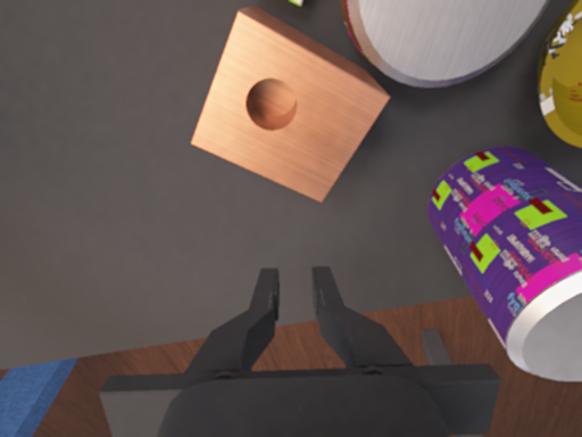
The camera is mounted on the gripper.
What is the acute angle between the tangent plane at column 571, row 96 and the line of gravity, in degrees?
32
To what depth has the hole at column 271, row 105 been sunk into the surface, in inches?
0.8
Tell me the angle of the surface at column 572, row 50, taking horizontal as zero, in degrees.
0
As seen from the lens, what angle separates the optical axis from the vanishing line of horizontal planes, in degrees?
56
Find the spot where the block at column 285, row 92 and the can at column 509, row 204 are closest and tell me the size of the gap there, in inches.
3.0
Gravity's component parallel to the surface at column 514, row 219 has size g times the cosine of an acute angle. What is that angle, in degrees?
0
